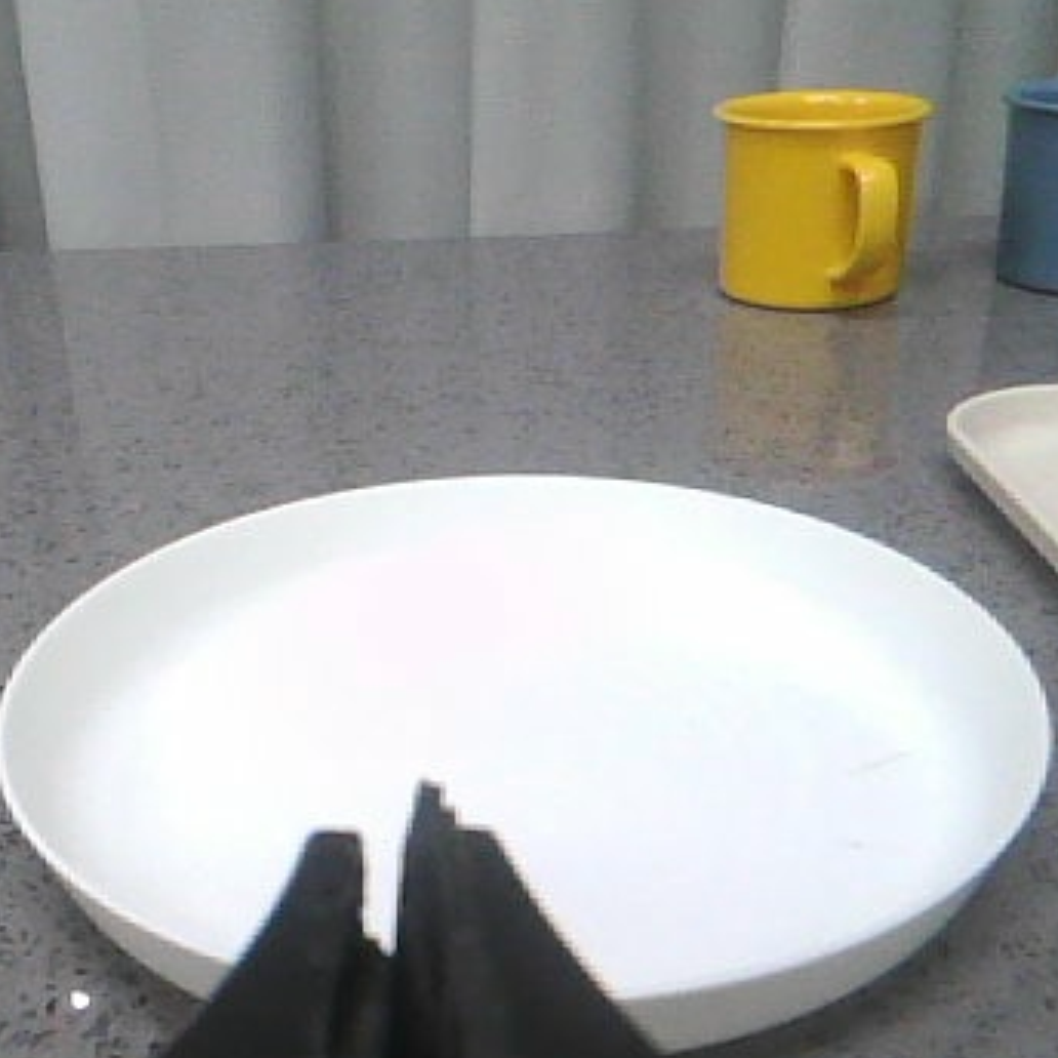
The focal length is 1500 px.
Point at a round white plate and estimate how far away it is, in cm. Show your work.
Location: (751, 745)
Edge pixels: (6, 690), (1030, 808)
Span in the image = √((1030 - 6)² + (808 - 690)²) = 1031 px
Actual span ≈ 17.7 cm
Distance = focal length × actual span / span in the image = 1500 × 17.7 / 1031 = 25.8 cm
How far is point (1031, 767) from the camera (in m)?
0.244
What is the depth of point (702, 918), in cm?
23.8
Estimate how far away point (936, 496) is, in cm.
39.7
